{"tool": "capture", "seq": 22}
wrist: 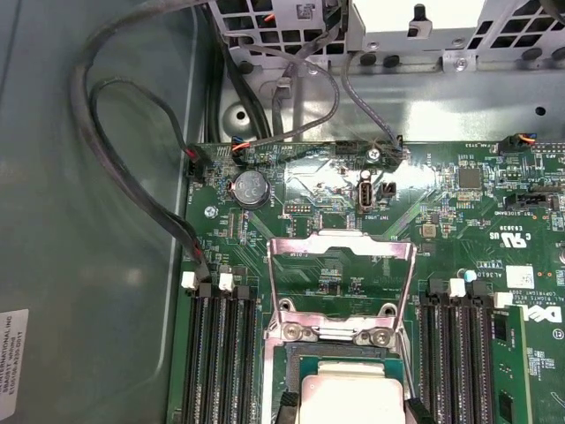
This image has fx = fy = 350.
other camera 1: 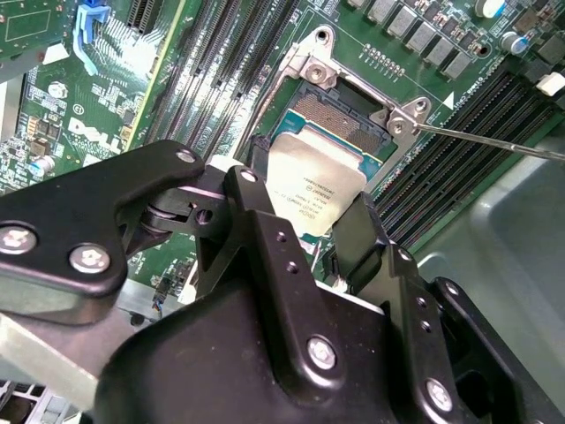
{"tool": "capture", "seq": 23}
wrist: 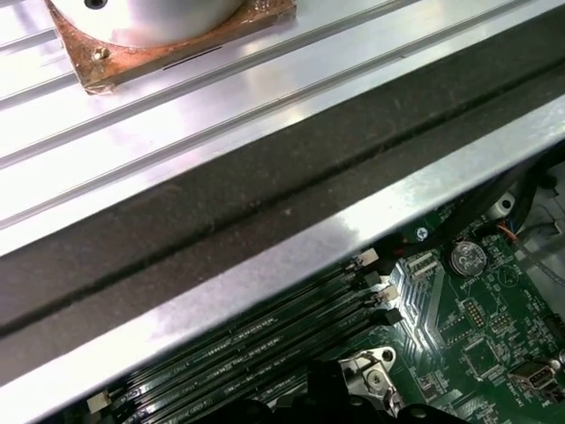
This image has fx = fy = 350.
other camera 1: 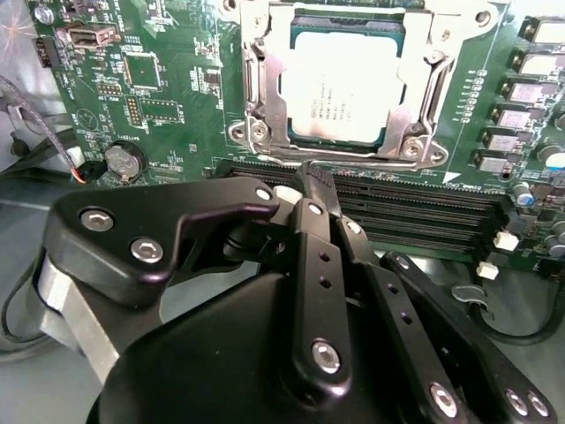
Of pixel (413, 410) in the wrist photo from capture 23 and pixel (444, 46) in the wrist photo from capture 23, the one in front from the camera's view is pixel (413, 410) in the wrist photo from capture 23.
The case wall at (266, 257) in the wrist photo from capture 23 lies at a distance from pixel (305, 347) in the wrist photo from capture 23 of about 15.2 cm.
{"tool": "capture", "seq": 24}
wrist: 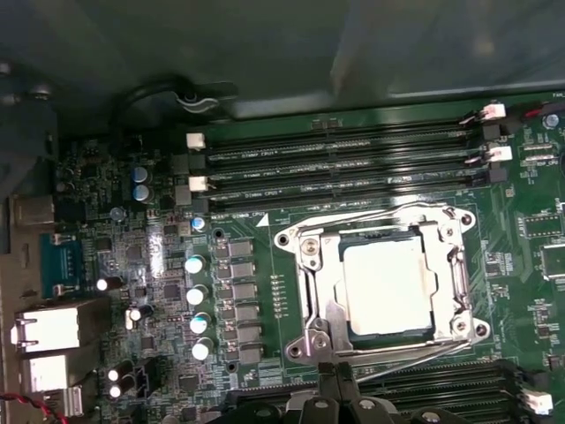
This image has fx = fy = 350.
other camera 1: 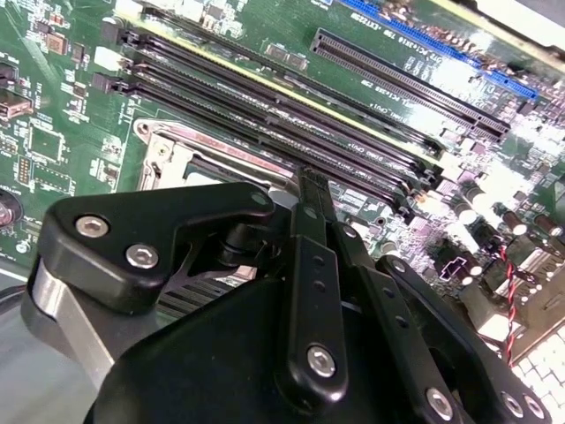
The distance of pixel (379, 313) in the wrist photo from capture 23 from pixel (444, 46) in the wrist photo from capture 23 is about 20.8 cm.
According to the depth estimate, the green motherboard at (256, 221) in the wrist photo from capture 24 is 17.7 cm from the camera.
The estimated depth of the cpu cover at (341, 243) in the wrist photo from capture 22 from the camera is 14.6 cm.
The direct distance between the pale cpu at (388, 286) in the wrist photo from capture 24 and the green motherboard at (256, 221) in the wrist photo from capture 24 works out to 7.2 cm.
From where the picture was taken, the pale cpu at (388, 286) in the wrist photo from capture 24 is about 16.8 cm away.
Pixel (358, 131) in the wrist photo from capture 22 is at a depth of 21.9 cm.
